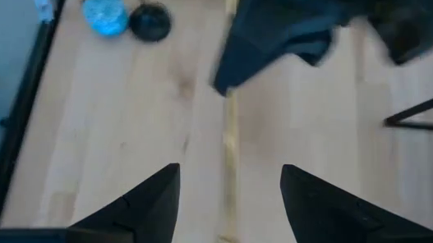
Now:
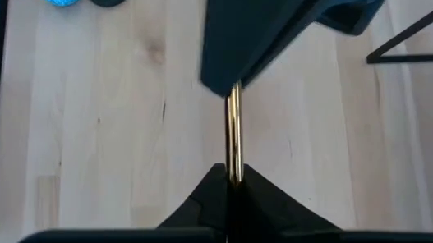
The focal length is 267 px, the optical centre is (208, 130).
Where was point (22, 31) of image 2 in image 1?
[65, 53]
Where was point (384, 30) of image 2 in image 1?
[402, 97]
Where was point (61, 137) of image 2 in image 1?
[84, 157]
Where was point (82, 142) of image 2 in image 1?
[103, 164]
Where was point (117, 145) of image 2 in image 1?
[136, 172]
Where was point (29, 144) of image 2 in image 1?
[53, 159]
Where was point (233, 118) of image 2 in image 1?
moved
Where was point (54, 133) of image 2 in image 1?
[78, 152]
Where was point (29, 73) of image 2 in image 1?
[64, 92]
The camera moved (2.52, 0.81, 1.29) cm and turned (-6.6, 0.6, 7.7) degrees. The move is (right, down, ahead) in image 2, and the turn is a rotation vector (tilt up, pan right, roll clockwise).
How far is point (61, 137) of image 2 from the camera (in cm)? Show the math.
In image 1: (84, 157)
Lens distortion: small
Corrected for the turn = (84, 157) rotated by (6.6, -0.6, -7.7) degrees = (84, 143)
Parallax in x = 84 − 61 = 23 px
Pixels from centre = 84 − 208 = -124 px
Depth = (focal length × move right − pixels from centre × move ahead) / parallax = (267 × 2.52 − (-124) × 1.29) / 23 = (672.84 − (-159.96)) / 23 = 832.8 / 23 = 36.2 cm
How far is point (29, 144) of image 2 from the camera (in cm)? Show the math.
In image 1: (53, 159)
Lens distortion: small
Corrected for the turn = (53, 159) rotated by (6.6, -0.6, -7.7) degrees = (54, 149)
Parallax in x = 54 − 29 = 25 px
Pixels from centre = 54 − 208 = -154 px
Depth = (focal length × move right − pixels from centre × move ahead) / parallax = (267 × 2.52 − (-154) × 1.29) / 25 = (672.84 − (-198.66)) / 25 = 871.5 / 25 = 34.9 cm
